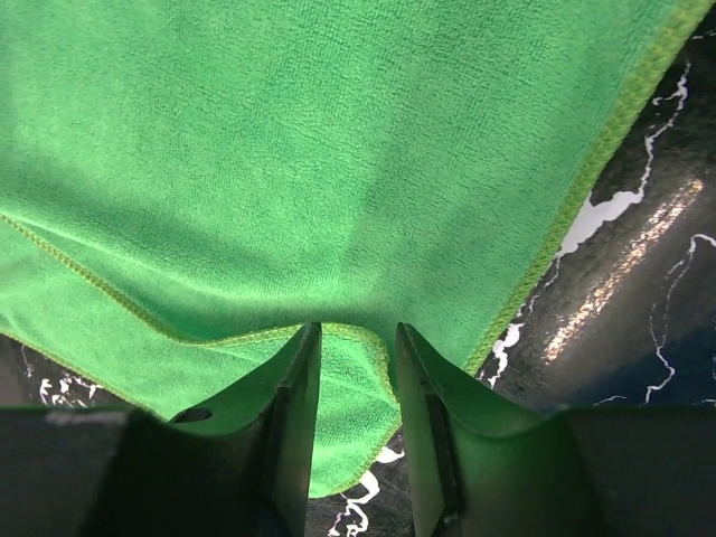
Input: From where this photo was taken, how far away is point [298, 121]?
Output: Looks like 6 in.
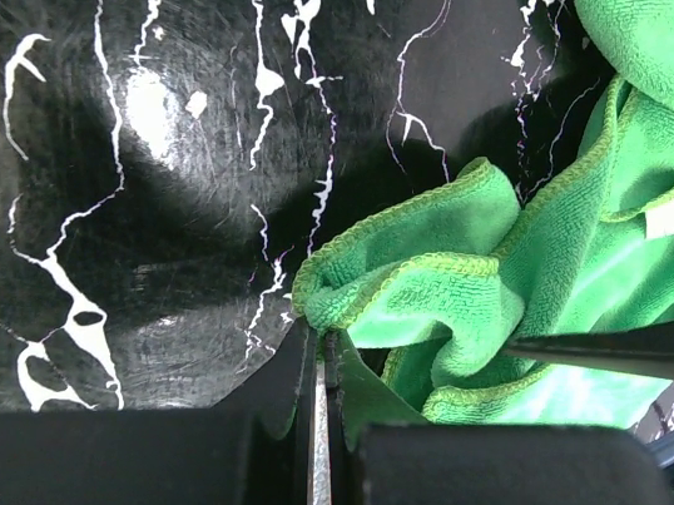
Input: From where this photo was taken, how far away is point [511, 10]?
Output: Looks like 7 in.
